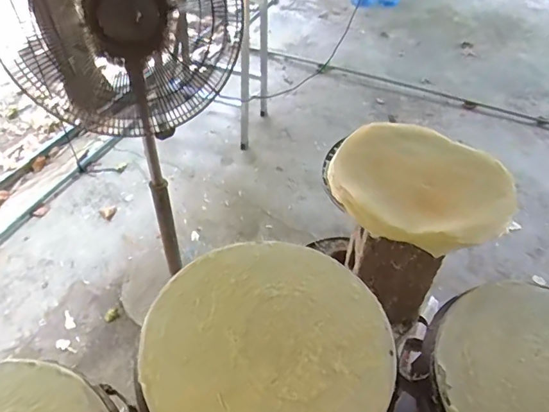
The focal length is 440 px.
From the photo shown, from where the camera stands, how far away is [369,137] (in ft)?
3.496

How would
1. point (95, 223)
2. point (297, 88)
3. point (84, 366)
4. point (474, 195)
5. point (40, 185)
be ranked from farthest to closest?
point (297, 88) > point (40, 185) > point (95, 223) > point (84, 366) > point (474, 195)

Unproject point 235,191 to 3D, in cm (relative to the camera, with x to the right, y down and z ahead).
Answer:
(-19.6, -7.3, 220.3)

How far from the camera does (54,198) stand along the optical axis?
204.3 centimetres

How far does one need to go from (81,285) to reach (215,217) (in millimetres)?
626

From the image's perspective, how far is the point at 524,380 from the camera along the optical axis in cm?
65.9

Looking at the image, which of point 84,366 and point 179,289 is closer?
point 179,289

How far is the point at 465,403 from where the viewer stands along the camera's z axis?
633 mm

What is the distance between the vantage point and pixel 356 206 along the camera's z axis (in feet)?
2.840

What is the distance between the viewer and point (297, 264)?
78.5 cm

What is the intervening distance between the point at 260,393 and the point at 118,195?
1669 mm

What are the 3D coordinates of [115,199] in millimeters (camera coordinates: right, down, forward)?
(-751, -32, 2068)

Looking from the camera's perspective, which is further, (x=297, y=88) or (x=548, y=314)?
(x=297, y=88)

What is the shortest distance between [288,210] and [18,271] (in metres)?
1.157

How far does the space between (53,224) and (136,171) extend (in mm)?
481

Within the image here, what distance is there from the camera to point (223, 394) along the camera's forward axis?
62.2 centimetres

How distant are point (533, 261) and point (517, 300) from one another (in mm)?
1511

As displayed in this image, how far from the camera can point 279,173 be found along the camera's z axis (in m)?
2.322

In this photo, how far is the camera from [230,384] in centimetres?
63.0

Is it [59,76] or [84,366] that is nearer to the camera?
[84,366]

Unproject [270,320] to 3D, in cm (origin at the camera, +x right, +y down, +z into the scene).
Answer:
(-0.7, 18.4, 70.4)

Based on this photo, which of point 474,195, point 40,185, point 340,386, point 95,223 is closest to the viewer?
point 340,386

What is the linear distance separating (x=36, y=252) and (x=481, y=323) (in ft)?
5.628
